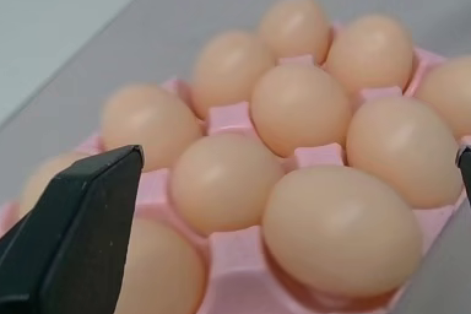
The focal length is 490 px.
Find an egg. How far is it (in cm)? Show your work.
Location: (341, 233)
Opposite edges: (269, 201), (417, 264)
Size in pixels = sqrt((417 - 269)^2 + (264 - 201)^2) = 161 px
True size ≈ 4.8 cm
Distance from the camera = focal length * true size / size in pixels = 490 * 4.8 / 161 = 14.6 cm
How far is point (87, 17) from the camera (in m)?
0.36
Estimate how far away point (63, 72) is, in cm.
30.4
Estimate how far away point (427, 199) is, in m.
0.16
